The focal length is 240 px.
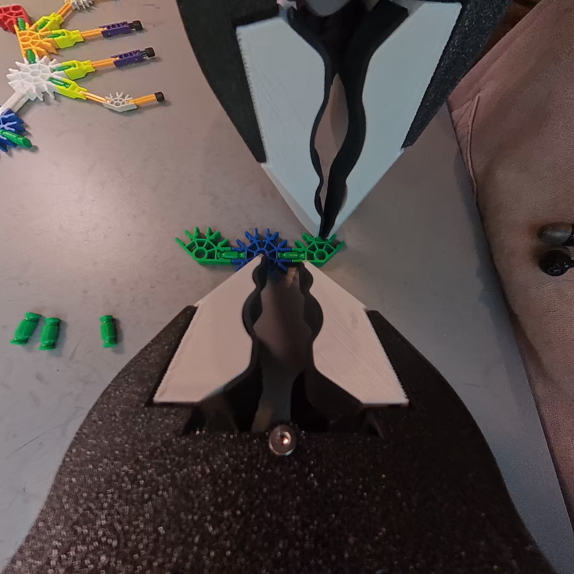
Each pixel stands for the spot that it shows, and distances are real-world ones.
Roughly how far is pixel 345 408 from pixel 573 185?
0.538ft

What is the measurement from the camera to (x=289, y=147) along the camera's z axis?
95 mm

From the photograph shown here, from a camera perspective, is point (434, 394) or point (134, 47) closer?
point (434, 394)

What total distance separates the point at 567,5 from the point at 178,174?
0.808ft

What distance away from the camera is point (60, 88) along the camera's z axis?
0.176 m

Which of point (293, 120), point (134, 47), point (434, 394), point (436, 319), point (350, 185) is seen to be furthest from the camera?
point (134, 47)

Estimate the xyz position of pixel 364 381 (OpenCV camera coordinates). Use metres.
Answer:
(0.022, 0.027, 0.069)

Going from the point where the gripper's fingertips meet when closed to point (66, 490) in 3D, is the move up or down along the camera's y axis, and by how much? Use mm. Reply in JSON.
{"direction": "down", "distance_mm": 54}

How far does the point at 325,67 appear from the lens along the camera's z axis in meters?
0.076

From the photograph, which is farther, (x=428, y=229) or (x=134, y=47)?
(x=134, y=47)

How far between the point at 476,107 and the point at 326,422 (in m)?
0.243

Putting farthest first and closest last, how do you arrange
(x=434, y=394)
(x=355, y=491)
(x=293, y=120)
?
(x=293, y=120)
(x=434, y=394)
(x=355, y=491)

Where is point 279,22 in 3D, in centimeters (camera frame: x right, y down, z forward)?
(-0.2, -7.3, 6.6)

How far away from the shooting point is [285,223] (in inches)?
6.56

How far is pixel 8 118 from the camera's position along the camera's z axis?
16.6 centimetres

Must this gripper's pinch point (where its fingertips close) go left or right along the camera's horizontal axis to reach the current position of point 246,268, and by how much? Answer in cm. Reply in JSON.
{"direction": "left", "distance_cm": 2.0}

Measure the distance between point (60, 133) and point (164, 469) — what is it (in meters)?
0.236

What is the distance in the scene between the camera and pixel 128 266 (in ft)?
0.493

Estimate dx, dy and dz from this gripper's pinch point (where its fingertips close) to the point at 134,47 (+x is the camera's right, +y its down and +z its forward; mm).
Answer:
(-127, -186, 48)

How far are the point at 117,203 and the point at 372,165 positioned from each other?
16.1cm

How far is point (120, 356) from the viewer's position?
13.5 centimetres

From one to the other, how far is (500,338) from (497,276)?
4.3 centimetres

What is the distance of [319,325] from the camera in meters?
0.099

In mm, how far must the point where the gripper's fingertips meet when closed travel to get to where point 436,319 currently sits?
102

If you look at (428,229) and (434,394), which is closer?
(434,394)

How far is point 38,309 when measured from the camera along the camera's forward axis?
0.139 meters

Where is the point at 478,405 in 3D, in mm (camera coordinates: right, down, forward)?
(113, 70, 142)
